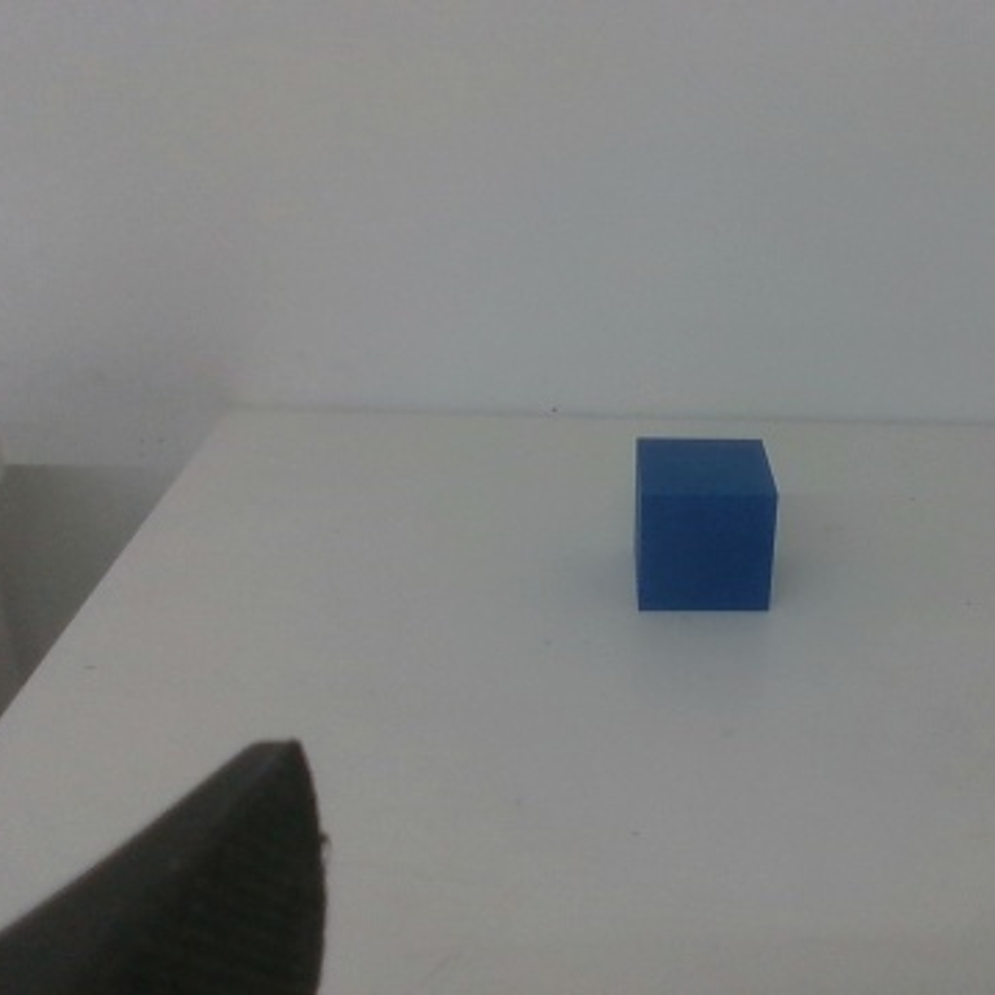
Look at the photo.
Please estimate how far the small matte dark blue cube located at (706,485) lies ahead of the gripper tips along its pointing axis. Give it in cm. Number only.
34.4

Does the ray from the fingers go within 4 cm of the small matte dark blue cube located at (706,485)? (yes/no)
No.

